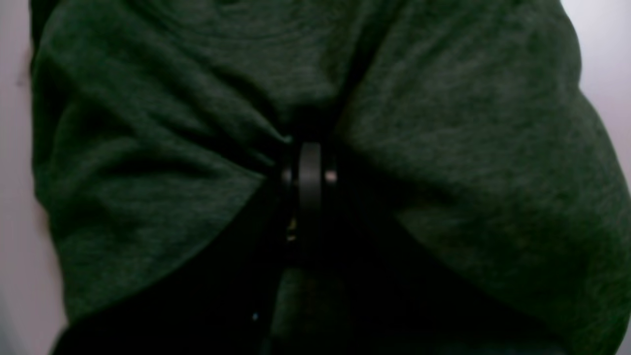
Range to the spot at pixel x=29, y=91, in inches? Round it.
5 in
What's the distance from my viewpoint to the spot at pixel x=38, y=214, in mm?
129 mm
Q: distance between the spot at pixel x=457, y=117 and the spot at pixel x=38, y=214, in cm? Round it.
20 cm
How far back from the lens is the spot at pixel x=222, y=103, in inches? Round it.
4 in
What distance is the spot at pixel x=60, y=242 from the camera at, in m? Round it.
0.11 m
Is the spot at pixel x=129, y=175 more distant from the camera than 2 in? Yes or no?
Yes
